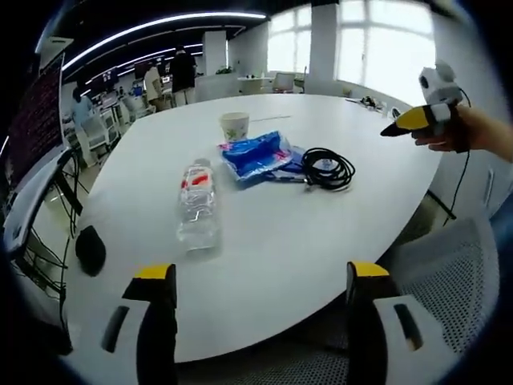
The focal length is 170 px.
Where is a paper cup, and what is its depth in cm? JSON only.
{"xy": [234, 127], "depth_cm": 36.8}
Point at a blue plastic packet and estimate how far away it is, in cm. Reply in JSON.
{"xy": [258, 156], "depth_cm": 32.2}
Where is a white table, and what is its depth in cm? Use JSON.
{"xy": [320, 224], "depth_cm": 23.7}
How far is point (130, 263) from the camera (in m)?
0.169
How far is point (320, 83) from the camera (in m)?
1.555
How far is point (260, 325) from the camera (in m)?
0.133
